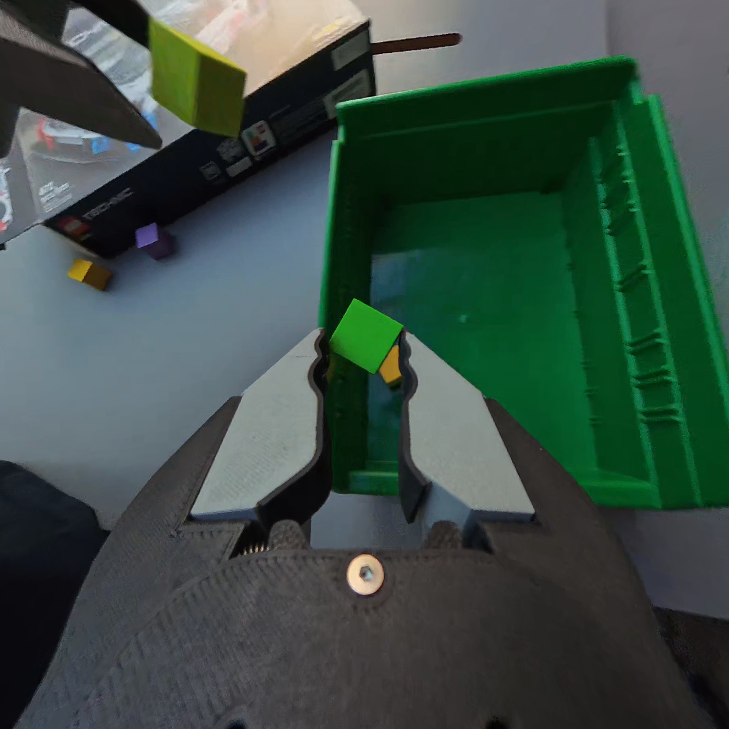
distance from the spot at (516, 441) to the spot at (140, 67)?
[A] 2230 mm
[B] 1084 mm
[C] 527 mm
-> C
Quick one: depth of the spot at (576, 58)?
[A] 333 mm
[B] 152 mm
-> A
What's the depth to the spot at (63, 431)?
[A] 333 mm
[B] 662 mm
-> A
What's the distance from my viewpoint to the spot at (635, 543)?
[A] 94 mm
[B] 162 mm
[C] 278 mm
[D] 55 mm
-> C
